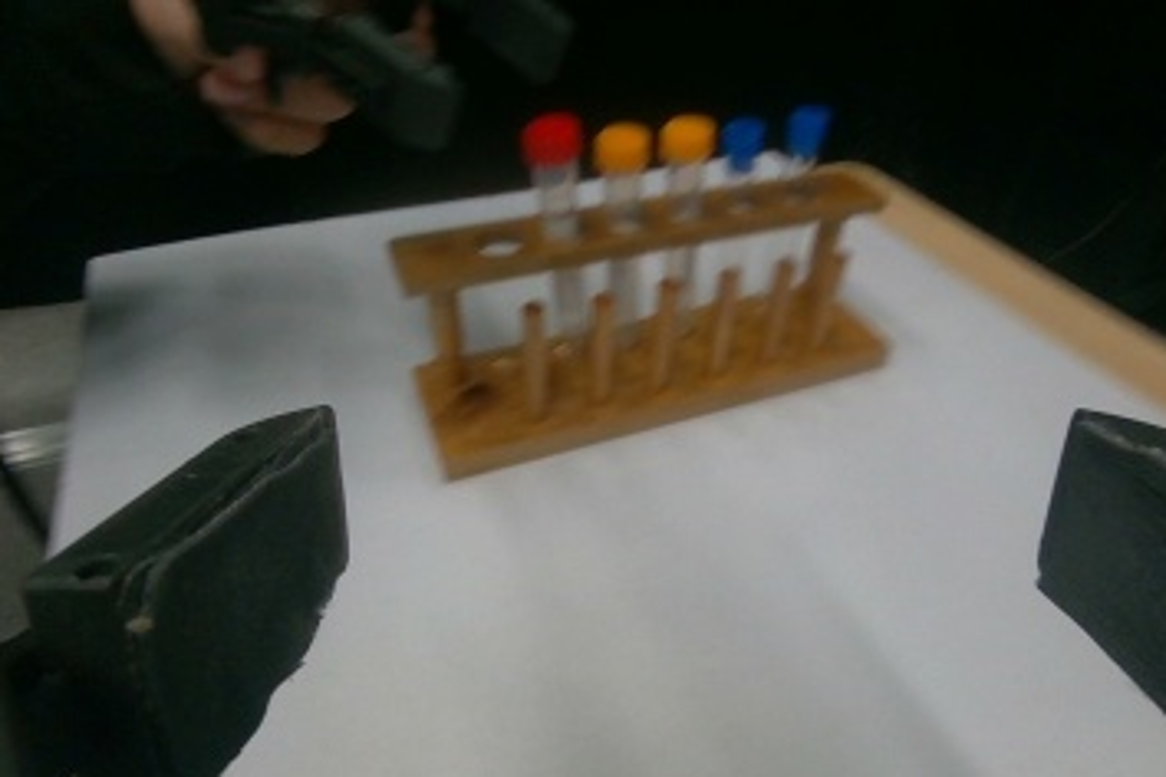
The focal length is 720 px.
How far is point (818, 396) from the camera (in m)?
0.37
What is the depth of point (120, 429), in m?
0.33
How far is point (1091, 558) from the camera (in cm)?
7.6
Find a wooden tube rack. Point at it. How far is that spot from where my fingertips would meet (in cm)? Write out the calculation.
Where the fingertips would meet: pixel (675, 436), depth ≈ 11.2 cm
Wooden tube rack: pixel (545, 396), depth ≈ 31.8 cm
Forward = object depth − fingertip depth = 31.8 − 11.2 = 20.6 cm
Right of the fingertips ≈ -4.1 cm
Down from the fingertips ≈ -0.5 cm
Distance = √(forward² + right² + down²) = √(20.6² + (-4.1)² + (-0.5)²) = 21.0 cm
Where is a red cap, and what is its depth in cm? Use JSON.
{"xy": [555, 130], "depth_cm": 27.8}
